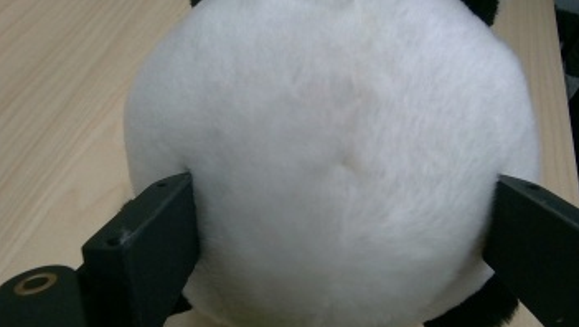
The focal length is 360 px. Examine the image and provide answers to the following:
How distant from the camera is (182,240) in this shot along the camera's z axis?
0.080 metres

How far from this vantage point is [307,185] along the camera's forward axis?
7.3cm

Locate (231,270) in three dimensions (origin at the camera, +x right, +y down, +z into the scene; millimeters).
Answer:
(-14, 25, 86)

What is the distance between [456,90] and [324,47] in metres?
0.034

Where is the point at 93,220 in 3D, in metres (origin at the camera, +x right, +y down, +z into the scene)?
(-0.093, 0.027, 0.173)

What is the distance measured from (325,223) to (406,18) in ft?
0.178

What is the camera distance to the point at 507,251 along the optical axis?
7.8cm

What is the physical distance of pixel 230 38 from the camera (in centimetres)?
8.2

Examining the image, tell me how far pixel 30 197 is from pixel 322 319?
0.164 meters

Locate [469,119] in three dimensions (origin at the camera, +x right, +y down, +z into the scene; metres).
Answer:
(0.040, -0.010, 0.078)

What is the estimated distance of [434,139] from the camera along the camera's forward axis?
7.5cm

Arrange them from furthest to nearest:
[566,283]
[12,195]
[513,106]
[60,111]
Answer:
[60,111] > [12,195] > [513,106] > [566,283]

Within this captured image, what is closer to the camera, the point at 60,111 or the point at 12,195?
the point at 12,195

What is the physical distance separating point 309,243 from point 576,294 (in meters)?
0.050

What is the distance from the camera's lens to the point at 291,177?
2.85 inches

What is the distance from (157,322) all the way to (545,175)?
21.1cm

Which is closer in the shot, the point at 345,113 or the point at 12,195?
the point at 345,113

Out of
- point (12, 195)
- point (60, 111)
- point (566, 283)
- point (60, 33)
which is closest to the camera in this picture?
point (566, 283)

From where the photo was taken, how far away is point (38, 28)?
0.232 meters

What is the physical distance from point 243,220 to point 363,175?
28 millimetres

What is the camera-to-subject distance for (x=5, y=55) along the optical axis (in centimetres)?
22.0

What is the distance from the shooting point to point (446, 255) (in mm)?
79

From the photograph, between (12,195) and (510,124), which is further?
(12,195)
